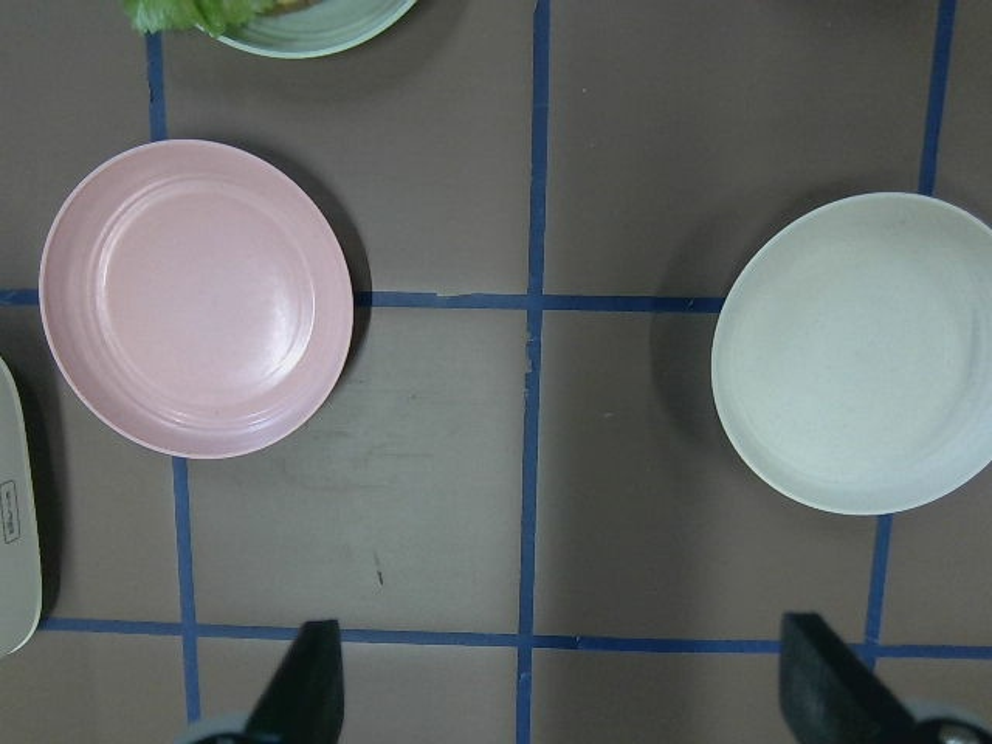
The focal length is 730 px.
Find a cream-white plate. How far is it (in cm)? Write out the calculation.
Position in the image: (859, 352)
Edge pixels: (851, 197), (851, 515)
Apparent size = 515 - 197 = 318 px
True size ≈ 20.6 cm
Depth = focal length × true size / apparent size = 730 × 20.6 / 318 = 47.3 cm
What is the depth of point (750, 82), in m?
0.444
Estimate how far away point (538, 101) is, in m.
0.451
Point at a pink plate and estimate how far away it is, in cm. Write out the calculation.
Position in the image: (196, 298)
Edge pixels: (122, 152), (268, 445)
Apparent size = √((268 - 122)² + (445 - 152)²) = 327 px
True size ≈ 20.6 cm
Depth = focal length × true size / apparent size = 730 × 20.6 / 327 = 46.0 cm
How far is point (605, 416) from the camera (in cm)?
49.4
